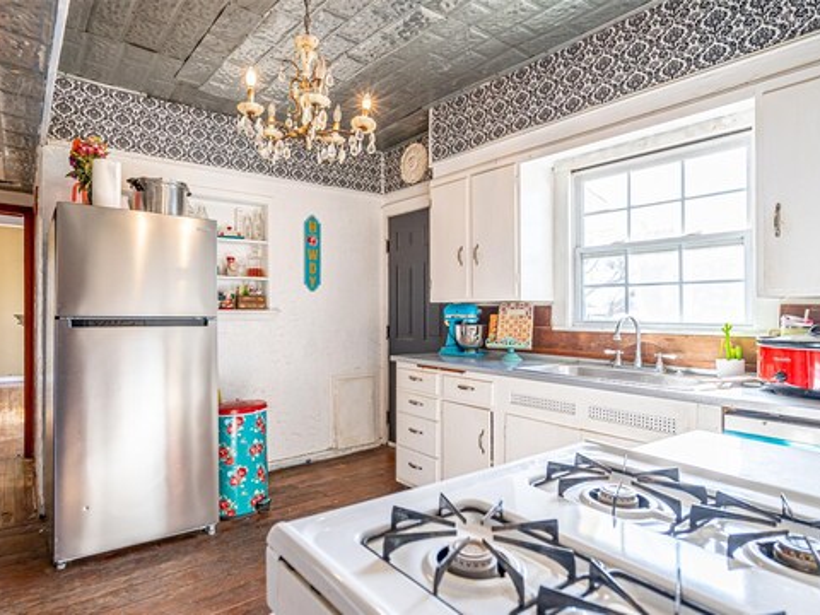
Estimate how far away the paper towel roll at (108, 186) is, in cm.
266.4
